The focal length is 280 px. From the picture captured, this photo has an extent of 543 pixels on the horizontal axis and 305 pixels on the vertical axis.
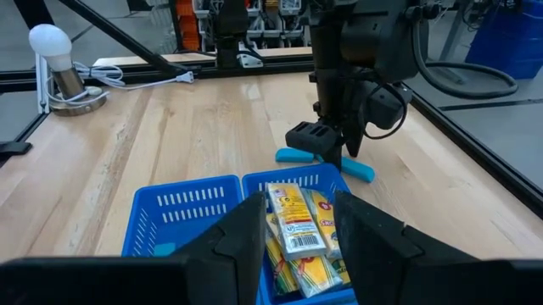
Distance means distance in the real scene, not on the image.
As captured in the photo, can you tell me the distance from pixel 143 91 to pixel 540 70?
12.494 ft

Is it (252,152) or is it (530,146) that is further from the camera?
(530,146)

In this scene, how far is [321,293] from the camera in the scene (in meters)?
0.24

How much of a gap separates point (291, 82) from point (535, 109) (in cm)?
265.2

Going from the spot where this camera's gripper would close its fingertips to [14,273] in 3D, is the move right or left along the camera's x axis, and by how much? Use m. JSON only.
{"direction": "left", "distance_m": 0.044}

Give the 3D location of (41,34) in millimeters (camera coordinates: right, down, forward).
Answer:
(-401, -209, 472)

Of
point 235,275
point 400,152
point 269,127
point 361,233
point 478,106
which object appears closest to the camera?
point 235,275

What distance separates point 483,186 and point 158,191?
0.43 metres

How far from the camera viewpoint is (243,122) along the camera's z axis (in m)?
0.52

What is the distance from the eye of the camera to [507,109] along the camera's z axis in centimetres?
225.3

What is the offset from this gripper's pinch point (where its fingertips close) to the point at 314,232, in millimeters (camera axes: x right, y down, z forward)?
(30, 58, 156)

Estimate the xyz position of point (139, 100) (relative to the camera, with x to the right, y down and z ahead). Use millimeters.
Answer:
(-288, -116, 591)

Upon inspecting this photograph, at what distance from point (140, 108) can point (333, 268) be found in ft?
1.63

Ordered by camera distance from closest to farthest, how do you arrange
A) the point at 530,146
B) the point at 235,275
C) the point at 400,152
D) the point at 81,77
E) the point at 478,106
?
the point at 235,275 → the point at 400,152 → the point at 81,77 → the point at 530,146 → the point at 478,106

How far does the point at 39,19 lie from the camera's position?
0.54 m

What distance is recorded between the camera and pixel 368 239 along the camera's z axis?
0.07m

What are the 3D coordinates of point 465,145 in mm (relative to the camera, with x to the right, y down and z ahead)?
(317, -14, 444)

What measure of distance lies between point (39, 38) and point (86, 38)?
363.6cm

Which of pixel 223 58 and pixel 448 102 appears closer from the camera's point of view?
pixel 223 58

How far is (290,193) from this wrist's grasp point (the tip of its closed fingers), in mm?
202

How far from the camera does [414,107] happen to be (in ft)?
1.85

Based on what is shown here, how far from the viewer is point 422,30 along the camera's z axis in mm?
262

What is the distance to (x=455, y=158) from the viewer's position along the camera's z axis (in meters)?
0.43

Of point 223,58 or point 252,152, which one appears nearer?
point 252,152

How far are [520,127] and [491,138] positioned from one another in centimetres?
33.4

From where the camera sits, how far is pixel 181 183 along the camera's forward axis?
0.31m

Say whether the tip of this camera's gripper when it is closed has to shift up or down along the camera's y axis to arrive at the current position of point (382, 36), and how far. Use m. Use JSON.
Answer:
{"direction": "up", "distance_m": 0.124}
